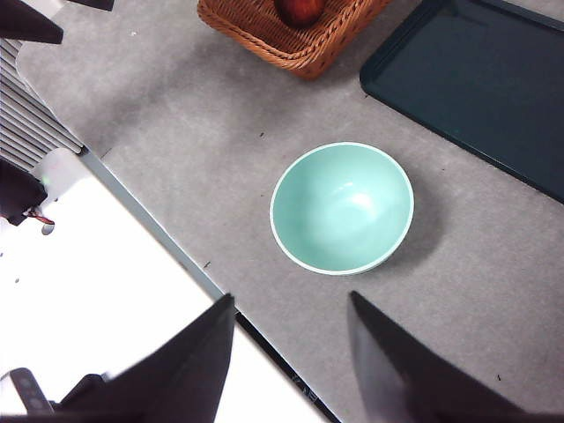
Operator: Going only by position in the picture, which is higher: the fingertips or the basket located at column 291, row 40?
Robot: The basket located at column 291, row 40.
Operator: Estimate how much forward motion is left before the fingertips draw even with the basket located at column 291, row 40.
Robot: Roughly 42.4 cm.
